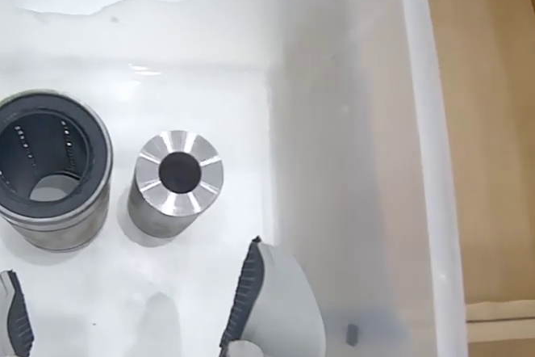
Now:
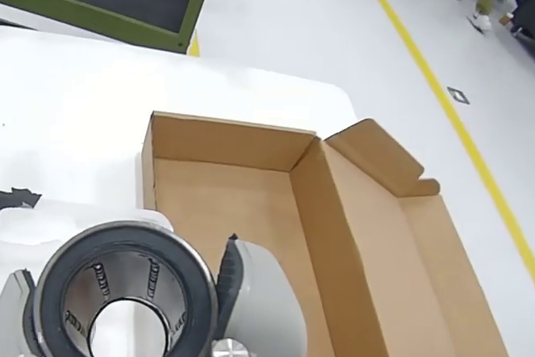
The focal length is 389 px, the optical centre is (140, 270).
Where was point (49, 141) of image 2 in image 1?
out of view
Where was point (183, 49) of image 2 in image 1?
out of view
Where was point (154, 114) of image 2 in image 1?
out of view
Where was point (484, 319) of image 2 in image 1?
out of view
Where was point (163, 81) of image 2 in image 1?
out of view
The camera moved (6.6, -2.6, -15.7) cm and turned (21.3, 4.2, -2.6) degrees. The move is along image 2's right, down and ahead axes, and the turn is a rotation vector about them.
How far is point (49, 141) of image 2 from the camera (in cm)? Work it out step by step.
Match in image 1: out of view, so can't triangulate
Depth ≈ 47.6 cm
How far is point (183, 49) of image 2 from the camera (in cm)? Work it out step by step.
Match in image 1: out of view, so can't triangulate
Depth ≈ 87.4 cm
